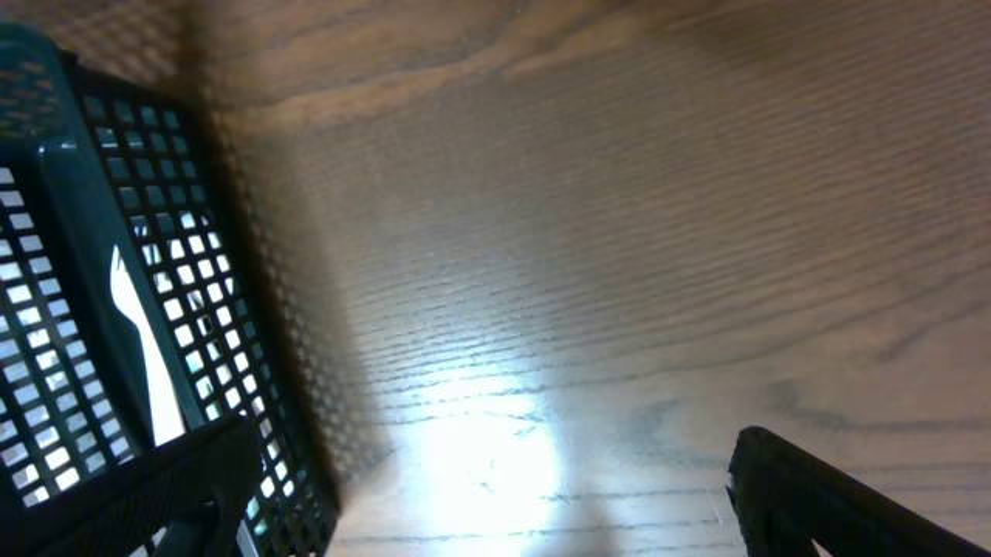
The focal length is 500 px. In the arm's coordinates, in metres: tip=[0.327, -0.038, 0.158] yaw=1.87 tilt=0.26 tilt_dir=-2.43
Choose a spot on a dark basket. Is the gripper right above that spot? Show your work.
Dark basket: at (112, 198)
Spot straight below the gripper: (527, 281)
Offset right in the picture ~ -0.155 m
Offset up in the picture ~ 0.046 m
Picture right, in the arm's axes = (cos(yaw), sin(yaw)) = (cos(1.87), sin(1.87)) = (-0.295, 0.956)
Picture up, in the arm's axes = (-sin(yaw), cos(yaw)) = (-0.956, -0.295)
Move = offset right * picture right + offset up * picture up = -0.155 * (-0.295, 0.956) + 0.046 * (-0.956, -0.295) = (0.002, -0.162) m
Goal = tip + move = (0.327, -0.038) + (0.002, -0.162) = (0.329, -0.200) m
Distance to move = sqrt(0.002**2 + (-0.162)**2) = 0.162 m
Lined up (within 0.02 m)? 0.162 >= 0.02, so no
